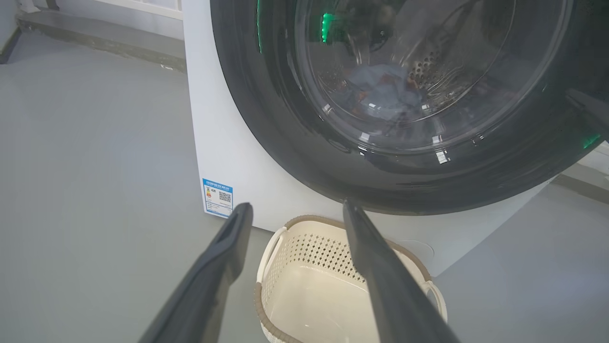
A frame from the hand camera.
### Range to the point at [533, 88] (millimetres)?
Roughly 247 millimetres.

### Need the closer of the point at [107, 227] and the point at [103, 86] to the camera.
The point at [107, 227].

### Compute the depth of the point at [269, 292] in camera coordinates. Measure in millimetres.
Roughly 412 millimetres.

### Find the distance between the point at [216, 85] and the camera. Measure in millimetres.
Roughly 331 millimetres.

